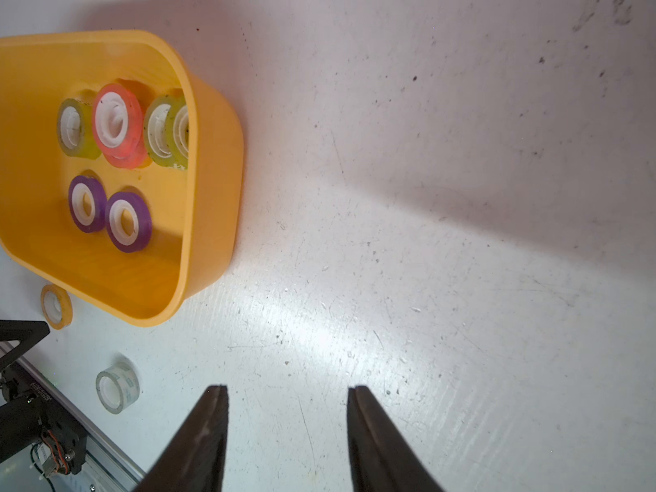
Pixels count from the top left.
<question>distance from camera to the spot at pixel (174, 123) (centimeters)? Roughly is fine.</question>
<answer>17 cm</answer>
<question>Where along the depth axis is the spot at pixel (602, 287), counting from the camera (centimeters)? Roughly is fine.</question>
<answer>15 cm</answer>
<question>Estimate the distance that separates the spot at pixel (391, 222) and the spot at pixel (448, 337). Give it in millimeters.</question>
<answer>73 mm</answer>
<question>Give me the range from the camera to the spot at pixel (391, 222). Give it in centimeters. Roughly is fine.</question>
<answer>18 cm</answer>
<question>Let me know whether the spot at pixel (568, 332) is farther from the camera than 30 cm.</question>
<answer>No</answer>
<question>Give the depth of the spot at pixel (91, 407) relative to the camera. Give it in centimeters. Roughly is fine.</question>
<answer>31 cm</answer>
